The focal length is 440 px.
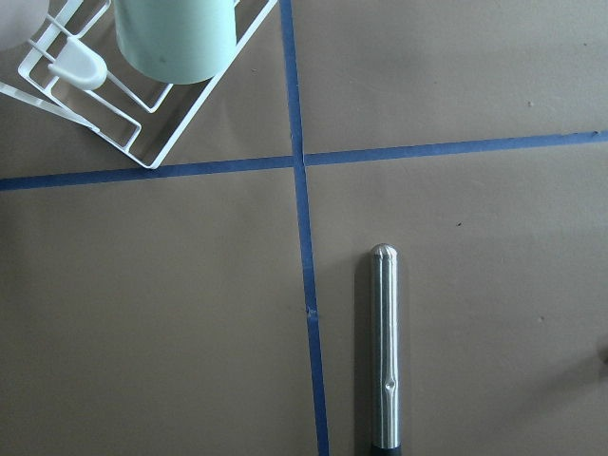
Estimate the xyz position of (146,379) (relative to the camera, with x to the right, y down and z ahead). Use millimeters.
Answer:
(-136, 128, 380)

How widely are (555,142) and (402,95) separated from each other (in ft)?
0.466

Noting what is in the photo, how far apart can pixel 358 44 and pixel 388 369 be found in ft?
0.904

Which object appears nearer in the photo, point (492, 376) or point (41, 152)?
point (41, 152)

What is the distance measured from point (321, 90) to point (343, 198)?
0.093m

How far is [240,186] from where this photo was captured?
1.231 feet

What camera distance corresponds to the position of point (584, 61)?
1.258ft

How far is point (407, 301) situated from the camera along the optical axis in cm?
38.9

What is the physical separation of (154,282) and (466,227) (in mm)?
274

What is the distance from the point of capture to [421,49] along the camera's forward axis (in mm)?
376

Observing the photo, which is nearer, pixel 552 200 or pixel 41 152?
pixel 41 152

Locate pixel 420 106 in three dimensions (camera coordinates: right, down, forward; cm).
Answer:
(9.9, -10.6, 37.9)

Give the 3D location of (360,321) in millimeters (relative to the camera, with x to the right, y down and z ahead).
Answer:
(49, 80, 387)

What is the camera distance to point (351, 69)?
0.374 m

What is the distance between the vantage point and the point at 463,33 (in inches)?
14.85

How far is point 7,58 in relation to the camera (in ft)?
1.179

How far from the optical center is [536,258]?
0.392m

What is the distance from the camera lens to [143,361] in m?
0.379

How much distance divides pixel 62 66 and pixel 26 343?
0.264 meters

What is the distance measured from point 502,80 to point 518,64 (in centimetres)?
2.0
